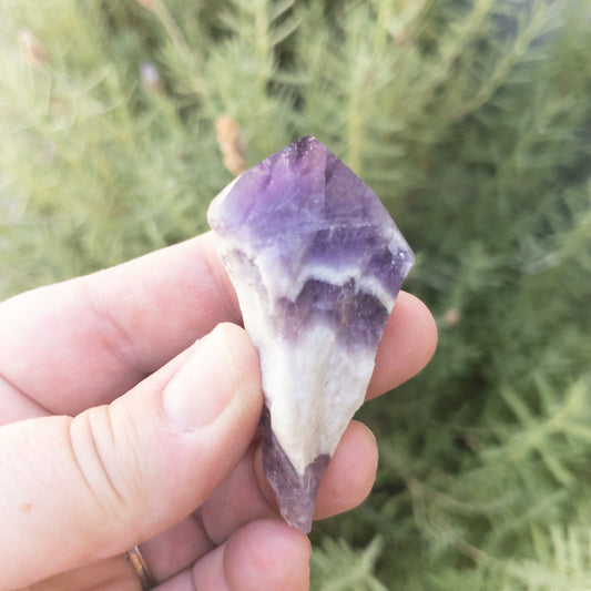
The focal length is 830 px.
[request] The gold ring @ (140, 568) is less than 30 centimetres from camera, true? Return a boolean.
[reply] True
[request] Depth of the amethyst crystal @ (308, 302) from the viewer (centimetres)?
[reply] 11.3 centimetres.
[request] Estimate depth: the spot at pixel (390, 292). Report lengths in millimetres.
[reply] 118 millimetres.
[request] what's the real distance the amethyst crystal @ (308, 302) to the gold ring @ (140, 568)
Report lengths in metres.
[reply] 0.059 metres.
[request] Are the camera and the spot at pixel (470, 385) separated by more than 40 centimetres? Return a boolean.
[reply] False
